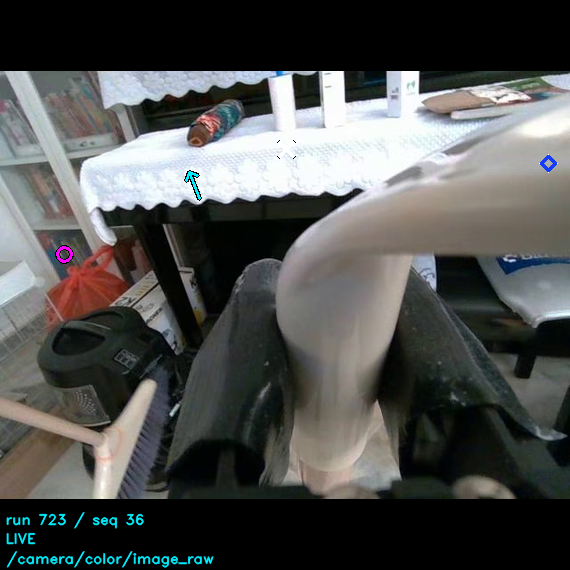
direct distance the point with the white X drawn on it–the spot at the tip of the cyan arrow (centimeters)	20.1
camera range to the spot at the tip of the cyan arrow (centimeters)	69.4
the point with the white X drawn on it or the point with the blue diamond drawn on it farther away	point with the white X drawn on it
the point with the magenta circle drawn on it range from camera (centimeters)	146.8
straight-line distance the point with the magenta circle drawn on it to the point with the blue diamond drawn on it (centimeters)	170.9
